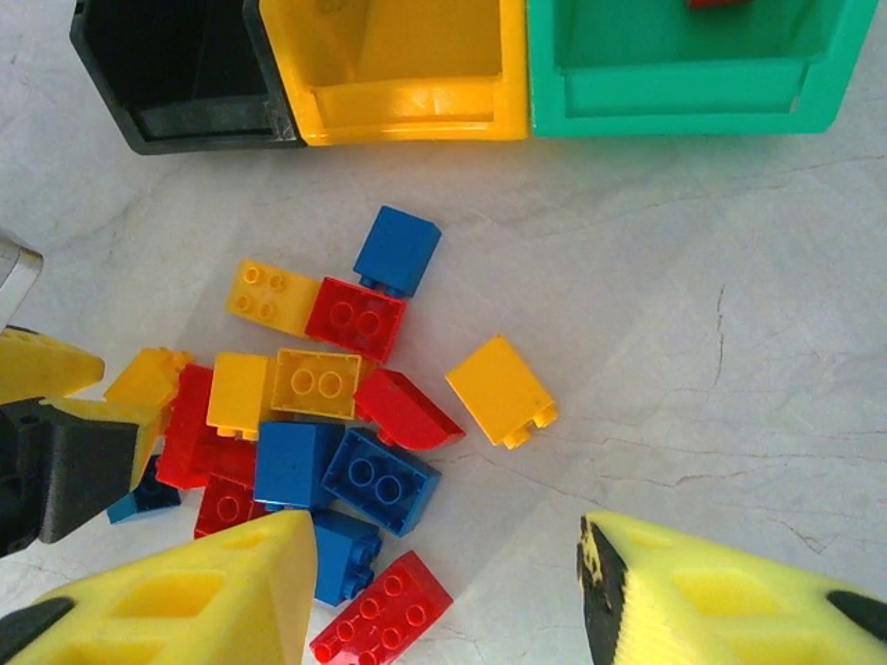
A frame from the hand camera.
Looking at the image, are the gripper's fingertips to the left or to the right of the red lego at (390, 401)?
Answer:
right
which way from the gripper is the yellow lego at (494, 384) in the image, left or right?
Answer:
right
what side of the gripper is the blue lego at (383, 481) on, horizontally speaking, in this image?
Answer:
left
